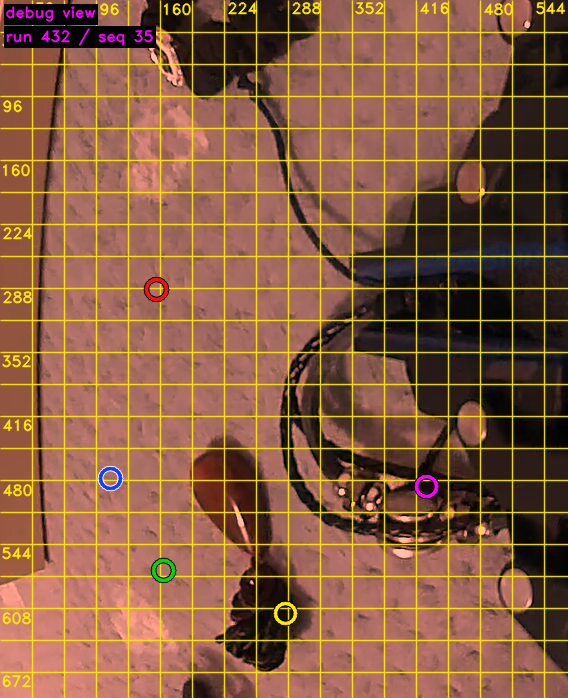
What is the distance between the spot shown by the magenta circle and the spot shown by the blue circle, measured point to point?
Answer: 0.140 m
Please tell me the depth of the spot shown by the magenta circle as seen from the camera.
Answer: 0.124 m
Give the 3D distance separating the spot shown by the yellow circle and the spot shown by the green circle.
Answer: 0.061 m
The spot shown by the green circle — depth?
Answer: 0.202 m
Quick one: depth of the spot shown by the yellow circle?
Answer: 0.165 m
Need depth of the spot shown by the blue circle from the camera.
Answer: 0.215 m
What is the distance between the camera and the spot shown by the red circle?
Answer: 0.185 m
